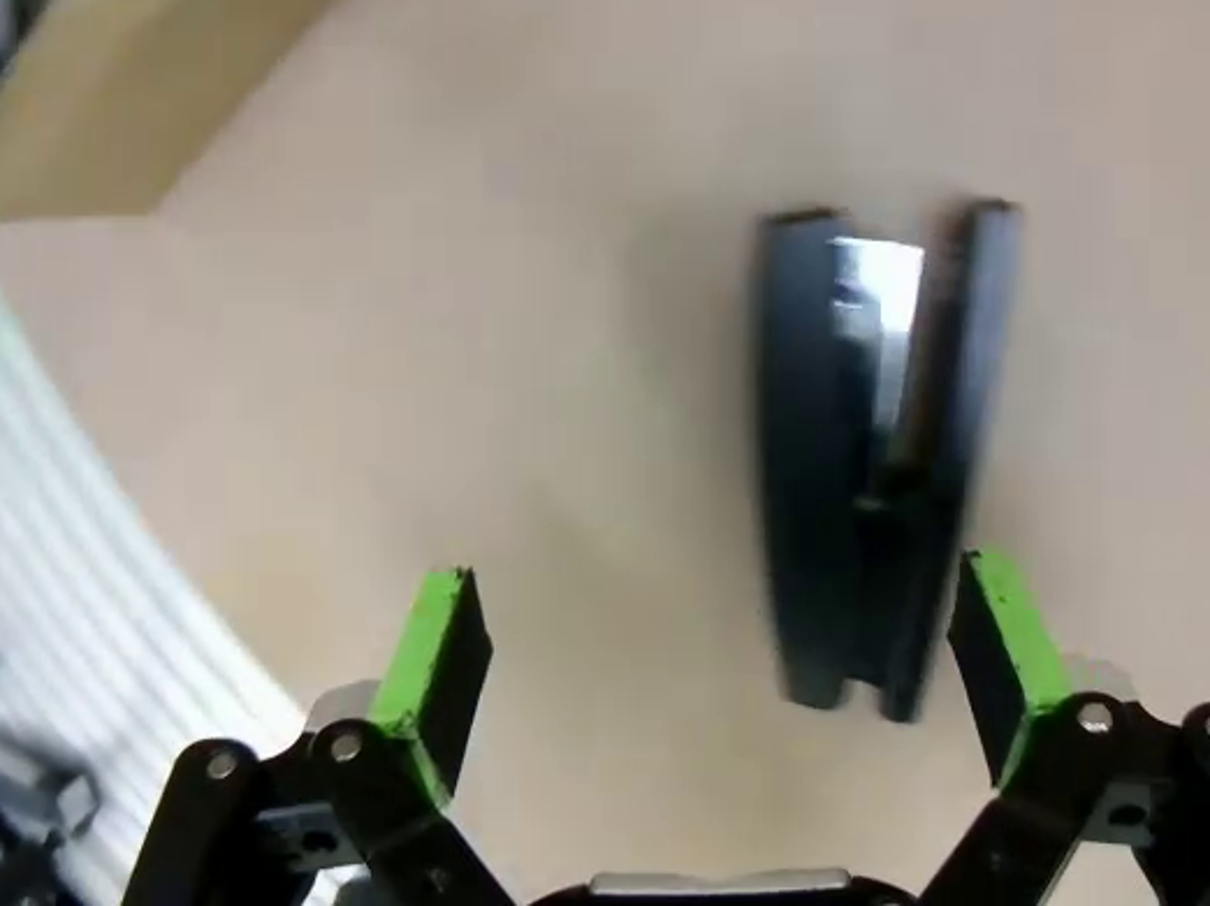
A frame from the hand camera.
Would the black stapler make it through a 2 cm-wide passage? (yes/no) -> no
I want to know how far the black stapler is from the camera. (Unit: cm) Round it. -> about 18 cm
